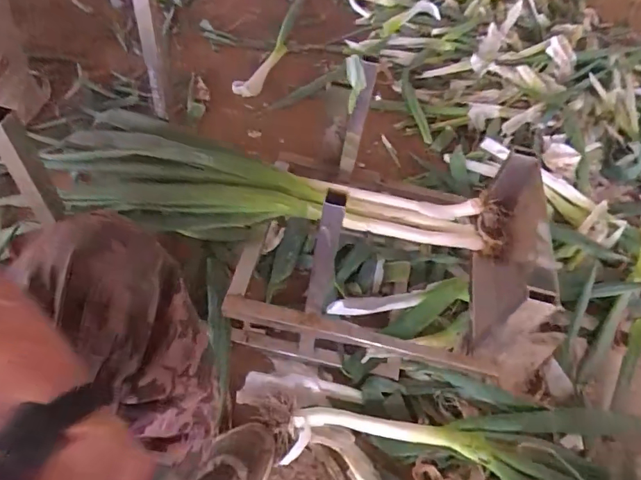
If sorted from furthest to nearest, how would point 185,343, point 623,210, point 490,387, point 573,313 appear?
point 623,210, point 573,313, point 490,387, point 185,343

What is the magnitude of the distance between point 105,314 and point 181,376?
0.092 m

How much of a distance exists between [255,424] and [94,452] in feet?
1.670

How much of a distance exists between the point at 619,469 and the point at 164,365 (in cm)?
81.5

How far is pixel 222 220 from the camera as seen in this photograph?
0.806 metres

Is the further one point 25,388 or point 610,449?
point 610,449

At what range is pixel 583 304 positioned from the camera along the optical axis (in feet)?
3.092

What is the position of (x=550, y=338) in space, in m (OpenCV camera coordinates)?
(0.466, 0.200, 0.929)

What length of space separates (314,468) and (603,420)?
512 millimetres

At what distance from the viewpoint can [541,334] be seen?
94.6 cm

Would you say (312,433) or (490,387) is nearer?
(312,433)

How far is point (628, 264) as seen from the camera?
1.063 meters

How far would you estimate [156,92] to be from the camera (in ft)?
2.738

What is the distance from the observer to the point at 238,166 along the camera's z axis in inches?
30.63

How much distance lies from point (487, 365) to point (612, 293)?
48.6cm

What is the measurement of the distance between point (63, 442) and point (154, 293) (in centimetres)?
16.7

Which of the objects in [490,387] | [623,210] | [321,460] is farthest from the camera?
[623,210]

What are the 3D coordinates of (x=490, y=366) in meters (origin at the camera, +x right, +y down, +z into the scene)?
(0.256, 0.190, 0.689)

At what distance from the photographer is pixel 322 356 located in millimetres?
841

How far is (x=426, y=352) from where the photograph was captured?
0.688 meters

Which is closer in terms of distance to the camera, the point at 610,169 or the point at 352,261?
the point at 352,261

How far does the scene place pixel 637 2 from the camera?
2000 mm

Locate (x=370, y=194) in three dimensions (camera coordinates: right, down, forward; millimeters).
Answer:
(92, -84, 841)
